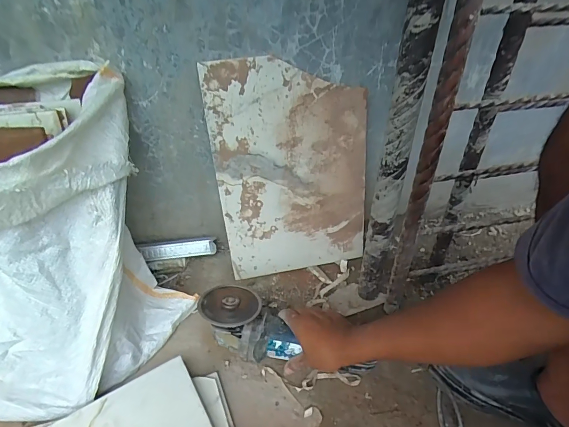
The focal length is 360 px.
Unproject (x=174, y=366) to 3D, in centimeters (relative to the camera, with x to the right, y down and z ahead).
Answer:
(-16.4, 22.9, 54.4)

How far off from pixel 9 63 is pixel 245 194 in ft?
1.239

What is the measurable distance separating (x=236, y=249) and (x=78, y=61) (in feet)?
1.263

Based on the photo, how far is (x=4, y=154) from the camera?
0.444m

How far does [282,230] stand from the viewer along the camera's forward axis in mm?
688

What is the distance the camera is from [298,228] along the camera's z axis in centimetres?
69.3

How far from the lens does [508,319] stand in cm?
36.1

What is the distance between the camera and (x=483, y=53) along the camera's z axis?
603 mm

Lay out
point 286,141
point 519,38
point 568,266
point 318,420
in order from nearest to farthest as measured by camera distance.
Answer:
point 568,266 < point 519,38 < point 318,420 < point 286,141

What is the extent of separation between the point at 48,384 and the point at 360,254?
0.560m

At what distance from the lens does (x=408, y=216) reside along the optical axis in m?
0.540

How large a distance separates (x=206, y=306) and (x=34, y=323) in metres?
0.222

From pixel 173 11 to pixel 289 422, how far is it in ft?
1.975

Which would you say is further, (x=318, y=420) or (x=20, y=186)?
(x=318, y=420)

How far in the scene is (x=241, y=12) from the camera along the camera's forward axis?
1.676 feet

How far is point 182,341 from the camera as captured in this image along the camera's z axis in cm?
62.7

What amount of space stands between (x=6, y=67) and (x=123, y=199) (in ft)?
0.781

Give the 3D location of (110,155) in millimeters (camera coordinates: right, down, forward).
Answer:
(-231, -77, 483)

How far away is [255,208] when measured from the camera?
0.656 meters

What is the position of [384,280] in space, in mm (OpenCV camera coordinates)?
(206, 138, 749)

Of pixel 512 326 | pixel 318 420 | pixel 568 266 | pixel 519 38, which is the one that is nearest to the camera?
pixel 568 266

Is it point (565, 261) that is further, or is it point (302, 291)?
point (302, 291)

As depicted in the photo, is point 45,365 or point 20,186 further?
point 45,365
